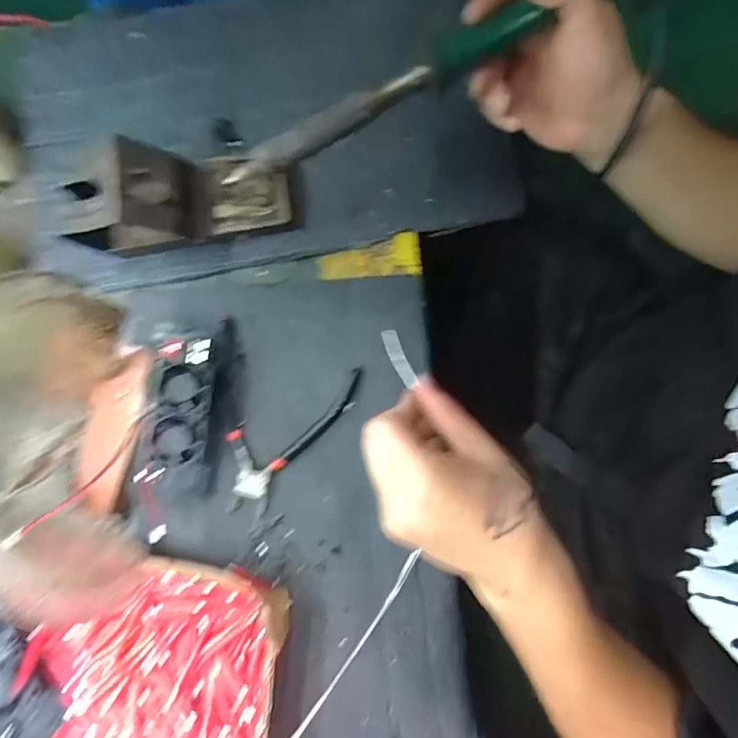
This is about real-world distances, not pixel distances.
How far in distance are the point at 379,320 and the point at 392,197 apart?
0.394ft

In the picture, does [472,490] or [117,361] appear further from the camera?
[117,361]

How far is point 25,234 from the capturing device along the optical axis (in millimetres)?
412

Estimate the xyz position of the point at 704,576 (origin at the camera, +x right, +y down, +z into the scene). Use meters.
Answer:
(0.191, 0.118, 0.252)

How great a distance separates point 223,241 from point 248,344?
0.325 feet

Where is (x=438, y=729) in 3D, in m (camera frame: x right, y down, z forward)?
(0.053, 0.274, 0.338)

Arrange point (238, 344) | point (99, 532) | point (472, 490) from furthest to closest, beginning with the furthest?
point (238, 344), point (99, 532), point (472, 490)

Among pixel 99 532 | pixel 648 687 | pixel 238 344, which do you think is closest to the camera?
pixel 648 687

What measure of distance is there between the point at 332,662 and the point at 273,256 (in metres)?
0.345

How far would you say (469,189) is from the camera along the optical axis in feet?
1.309

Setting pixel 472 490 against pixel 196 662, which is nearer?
pixel 472 490

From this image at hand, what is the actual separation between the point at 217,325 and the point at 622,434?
38.8 centimetres

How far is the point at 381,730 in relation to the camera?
1.138 ft

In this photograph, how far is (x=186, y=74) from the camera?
0.413 metres

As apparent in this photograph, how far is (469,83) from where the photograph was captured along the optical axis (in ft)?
0.932

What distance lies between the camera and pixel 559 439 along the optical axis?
0.438m

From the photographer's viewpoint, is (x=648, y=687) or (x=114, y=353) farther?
(x=114, y=353)

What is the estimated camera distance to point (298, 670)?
0.354 m

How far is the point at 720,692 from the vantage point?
0.758 ft

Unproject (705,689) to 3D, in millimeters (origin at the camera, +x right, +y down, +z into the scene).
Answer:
(184, 175, 243)

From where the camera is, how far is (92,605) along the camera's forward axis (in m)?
0.264

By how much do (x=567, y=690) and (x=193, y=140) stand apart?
52.6 centimetres

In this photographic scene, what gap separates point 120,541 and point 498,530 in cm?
27.4
